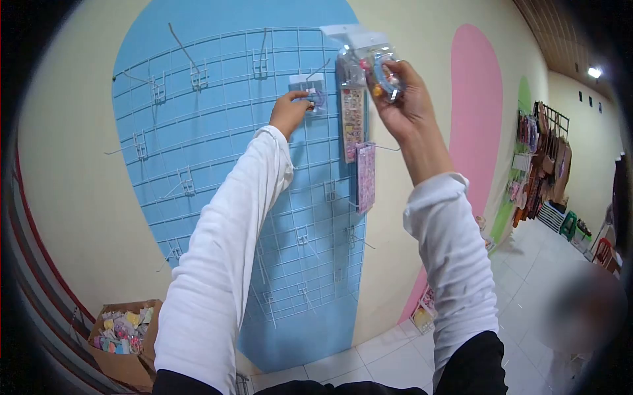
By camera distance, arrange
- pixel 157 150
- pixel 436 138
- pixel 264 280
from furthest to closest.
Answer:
pixel 264 280, pixel 157 150, pixel 436 138

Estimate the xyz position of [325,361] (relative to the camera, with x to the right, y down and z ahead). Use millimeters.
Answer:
(52, 1100, 1106)

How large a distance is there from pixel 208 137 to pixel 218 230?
0.952ft

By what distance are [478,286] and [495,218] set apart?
1.680 metres

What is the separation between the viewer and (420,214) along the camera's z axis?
0.724ft

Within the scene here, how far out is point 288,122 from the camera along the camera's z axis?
307 mm

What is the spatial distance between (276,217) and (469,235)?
454mm

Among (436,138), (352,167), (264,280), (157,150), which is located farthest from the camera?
(264,280)

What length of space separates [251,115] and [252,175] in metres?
0.241

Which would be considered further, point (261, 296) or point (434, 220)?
point (261, 296)

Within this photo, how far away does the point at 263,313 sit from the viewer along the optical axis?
26.72 inches

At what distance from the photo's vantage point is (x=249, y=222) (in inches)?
9.24

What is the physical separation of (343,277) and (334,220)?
0.272 metres

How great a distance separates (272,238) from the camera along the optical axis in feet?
1.840

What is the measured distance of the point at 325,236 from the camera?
24.68 inches

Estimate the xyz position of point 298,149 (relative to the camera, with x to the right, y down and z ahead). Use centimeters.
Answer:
(-4.7, -13.5, 48.4)

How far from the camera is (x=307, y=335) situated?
2.813 ft

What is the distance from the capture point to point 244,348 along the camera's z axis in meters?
0.742

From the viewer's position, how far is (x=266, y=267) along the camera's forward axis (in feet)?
1.958

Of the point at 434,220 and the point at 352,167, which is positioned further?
the point at 352,167

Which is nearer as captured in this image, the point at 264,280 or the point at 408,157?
the point at 408,157

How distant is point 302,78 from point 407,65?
272 millimetres

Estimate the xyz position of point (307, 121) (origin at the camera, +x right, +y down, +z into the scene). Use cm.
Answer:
(-2.4, -19.9, 45.4)
